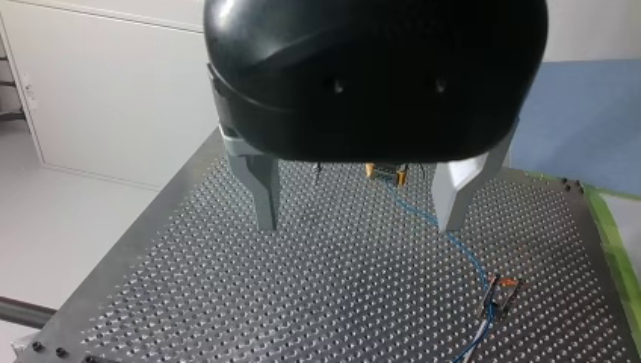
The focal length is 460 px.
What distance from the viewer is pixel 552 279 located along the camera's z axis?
75.9 cm

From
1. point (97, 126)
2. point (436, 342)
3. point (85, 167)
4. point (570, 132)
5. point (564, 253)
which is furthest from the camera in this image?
point (85, 167)

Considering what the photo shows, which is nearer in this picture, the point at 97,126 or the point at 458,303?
the point at 458,303

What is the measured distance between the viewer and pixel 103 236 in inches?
68.28

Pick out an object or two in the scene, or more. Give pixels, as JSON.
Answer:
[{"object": "cable", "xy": [478, 265]}]

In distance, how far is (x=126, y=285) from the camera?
649mm

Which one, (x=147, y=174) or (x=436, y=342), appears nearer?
(x=436, y=342)

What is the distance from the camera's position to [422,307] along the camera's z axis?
67.6 cm

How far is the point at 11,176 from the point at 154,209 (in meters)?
1.58

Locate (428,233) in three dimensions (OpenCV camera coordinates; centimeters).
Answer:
(18.3, 6.8, 81.9)

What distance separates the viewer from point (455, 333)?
0.65m

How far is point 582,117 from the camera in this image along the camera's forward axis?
3.291 feet

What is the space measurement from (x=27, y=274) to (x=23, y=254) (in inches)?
4.20

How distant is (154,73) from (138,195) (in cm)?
57.0

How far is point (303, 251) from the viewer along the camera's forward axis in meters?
0.74

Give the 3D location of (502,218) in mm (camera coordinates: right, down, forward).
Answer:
(339, 44, 882)

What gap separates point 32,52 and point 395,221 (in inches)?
62.13

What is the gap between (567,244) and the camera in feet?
2.75
